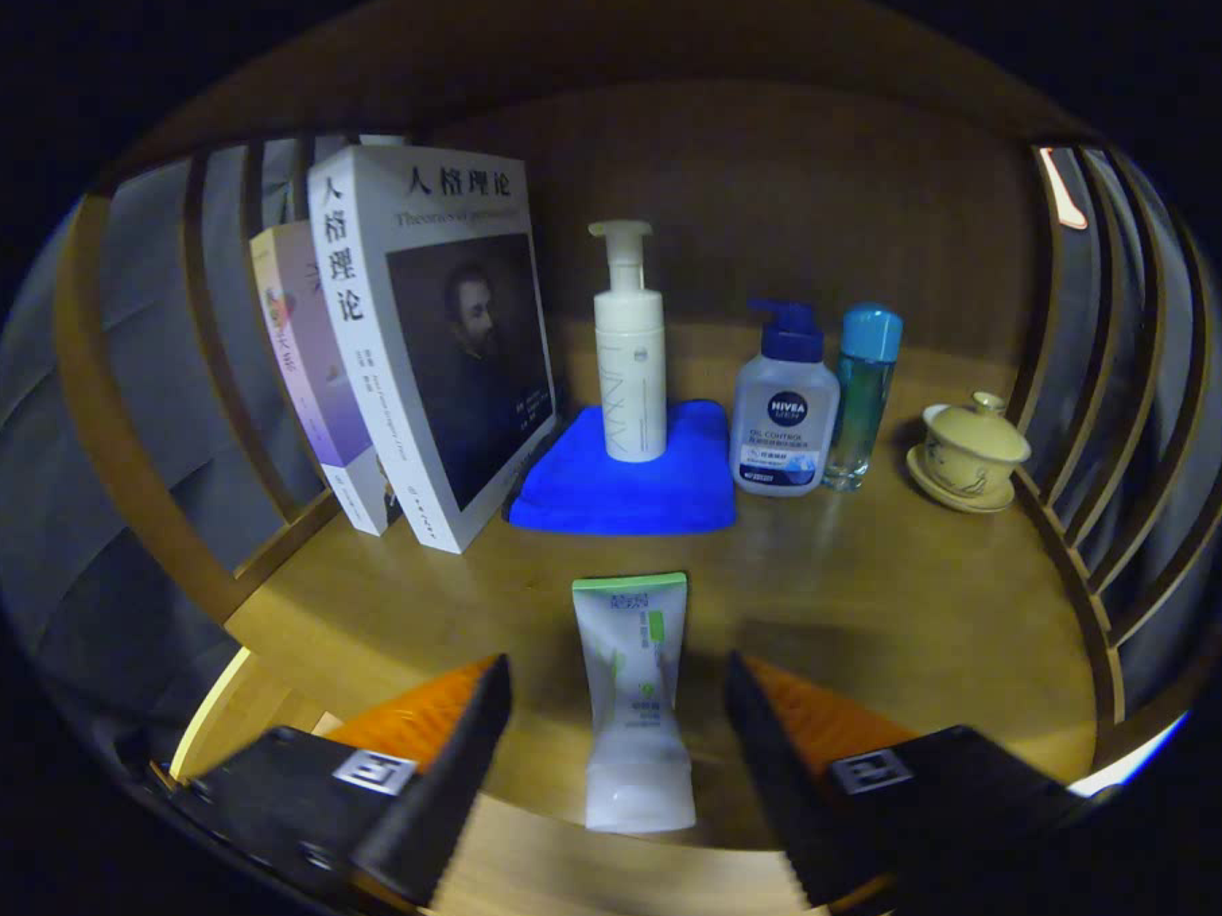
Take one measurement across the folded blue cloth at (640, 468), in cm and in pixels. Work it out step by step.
True size ~ 12.3 cm
Opposite edges: (534, 468), (729, 468)
Size in pixels = 729 - 534 = 195 px
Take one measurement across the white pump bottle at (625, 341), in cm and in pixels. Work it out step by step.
True size ~ 4.1 cm
Opposite edges: (596, 343), (665, 339)
Size in pixels = sqrt((665 - 596)**2 + (343 - 339)**2) = 69 px
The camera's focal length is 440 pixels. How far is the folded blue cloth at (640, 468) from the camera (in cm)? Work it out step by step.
Depth = focal length * true size / size in pixels = 440 * 12.3 / 195 = 27.8 cm
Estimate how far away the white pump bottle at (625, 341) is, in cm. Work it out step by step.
Depth = focal length * true size / size in pixels = 440 * 4.1 / 69 = 26.1 cm
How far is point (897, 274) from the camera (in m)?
0.245
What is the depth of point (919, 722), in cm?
13.3
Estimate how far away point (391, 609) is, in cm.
21.3
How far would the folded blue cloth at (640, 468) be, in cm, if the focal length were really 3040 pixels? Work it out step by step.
Depth = focal length * true size / size in pixels = 3040 * 12.3 / 195 = 191.8 cm
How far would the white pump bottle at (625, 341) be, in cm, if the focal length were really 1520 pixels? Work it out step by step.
Depth = focal length * true size / size in pixels = 1520 * 4.1 / 69 = 90.3 cm
